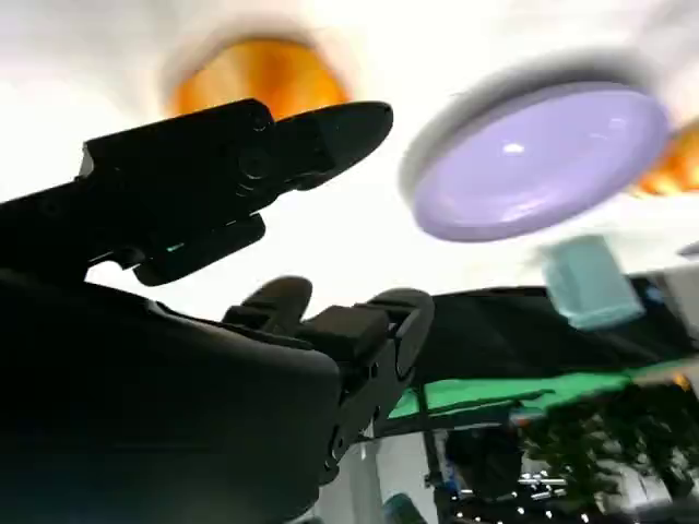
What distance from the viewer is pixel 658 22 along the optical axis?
9.61 inches

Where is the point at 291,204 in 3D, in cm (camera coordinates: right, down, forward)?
(-4.9, -5.1, 35.5)

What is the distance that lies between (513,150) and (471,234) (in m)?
0.098

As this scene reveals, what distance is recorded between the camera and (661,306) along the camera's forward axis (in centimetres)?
106.6

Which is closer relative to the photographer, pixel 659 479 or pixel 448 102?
pixel 448 102

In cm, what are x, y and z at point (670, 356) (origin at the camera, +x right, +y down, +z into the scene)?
(77.1, 21.8, 102.0)

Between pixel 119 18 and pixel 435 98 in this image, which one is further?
pixel 435 98

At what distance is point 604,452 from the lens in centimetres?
388.9

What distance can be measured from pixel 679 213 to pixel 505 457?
329.6cm

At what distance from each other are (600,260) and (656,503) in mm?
4382

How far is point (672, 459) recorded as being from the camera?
135.97 inches

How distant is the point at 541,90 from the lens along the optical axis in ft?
0.864

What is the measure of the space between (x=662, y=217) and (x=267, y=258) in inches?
18.21

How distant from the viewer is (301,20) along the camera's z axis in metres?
0.205

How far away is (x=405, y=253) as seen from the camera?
48.1 centimetres

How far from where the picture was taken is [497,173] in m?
0.360

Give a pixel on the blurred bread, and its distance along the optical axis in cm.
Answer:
(262, 75), 21.0 cm

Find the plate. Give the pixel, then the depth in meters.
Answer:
(534, 164), 0.357 meters
